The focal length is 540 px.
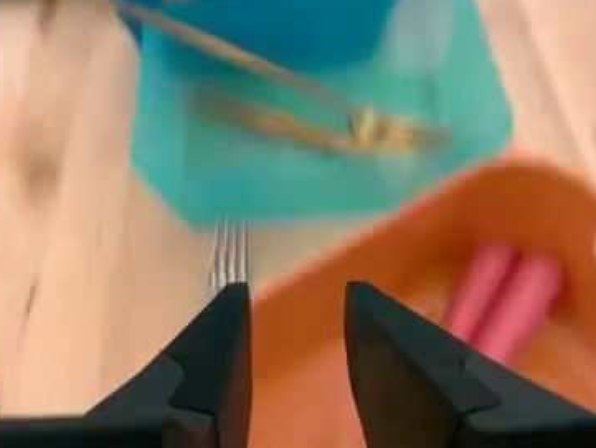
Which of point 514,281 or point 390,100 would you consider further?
point 390,100

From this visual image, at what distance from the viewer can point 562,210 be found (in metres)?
0.241

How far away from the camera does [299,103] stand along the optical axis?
359 mm

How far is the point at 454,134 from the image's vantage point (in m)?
0.337

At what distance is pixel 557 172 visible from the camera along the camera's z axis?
23.0cm

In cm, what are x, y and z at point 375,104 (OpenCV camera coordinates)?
(4.9, -7.7, 35.6)

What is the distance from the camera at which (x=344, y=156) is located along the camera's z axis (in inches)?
13.19

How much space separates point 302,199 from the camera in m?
0.325

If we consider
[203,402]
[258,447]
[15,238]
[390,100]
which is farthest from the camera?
[390,100]

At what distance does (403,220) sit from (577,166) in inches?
6.17

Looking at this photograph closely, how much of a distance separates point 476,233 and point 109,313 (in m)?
0.198

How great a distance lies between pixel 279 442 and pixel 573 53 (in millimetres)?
306

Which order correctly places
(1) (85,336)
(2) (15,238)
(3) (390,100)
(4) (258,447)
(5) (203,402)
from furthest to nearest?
(3) (390,100) > (2) (15,238) > (1) (85,336) > (4) (258,447) > (5) (203,402)

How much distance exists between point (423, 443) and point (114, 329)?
0.250m

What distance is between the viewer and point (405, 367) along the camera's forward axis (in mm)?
74

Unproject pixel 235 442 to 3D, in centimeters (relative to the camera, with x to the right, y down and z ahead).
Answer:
(-0.9, 3.2, 7.7)

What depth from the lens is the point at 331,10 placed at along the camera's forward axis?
33.8 centimetres

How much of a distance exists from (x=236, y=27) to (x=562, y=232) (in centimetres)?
22.0

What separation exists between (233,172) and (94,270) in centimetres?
10.3

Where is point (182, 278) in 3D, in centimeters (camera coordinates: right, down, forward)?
(-6.7, 3.1, 30.2)

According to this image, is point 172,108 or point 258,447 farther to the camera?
point 172,108

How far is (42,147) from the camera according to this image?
0.352m
